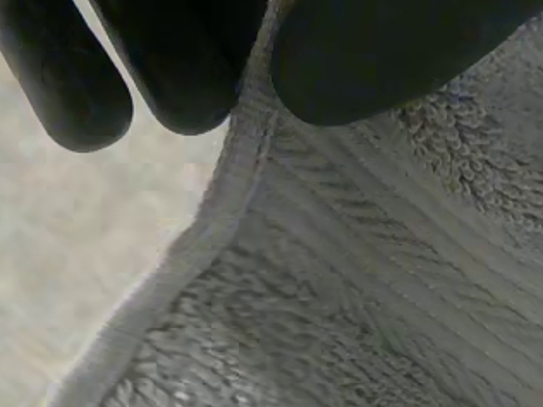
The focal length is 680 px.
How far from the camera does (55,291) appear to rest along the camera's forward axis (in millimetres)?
699

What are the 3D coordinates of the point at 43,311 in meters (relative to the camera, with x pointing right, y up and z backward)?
(-0.233, -0.110, -0.699)

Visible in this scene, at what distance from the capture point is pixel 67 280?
0.70 meters

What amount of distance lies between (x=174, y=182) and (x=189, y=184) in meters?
0.02

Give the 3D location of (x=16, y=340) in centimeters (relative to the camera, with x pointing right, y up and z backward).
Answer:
(-25.9, -13.9, -69.7)

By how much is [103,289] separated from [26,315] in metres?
0.08

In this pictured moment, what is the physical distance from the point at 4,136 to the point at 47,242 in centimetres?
11.6

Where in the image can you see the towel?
(456, 342)

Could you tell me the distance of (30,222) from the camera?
0.68m

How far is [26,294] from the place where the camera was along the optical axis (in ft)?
2.27

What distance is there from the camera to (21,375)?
2.312 ft

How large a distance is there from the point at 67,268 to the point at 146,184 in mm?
117

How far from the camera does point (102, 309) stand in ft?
2.35

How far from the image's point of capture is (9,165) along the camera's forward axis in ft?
2.19

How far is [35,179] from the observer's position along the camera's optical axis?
0.68m
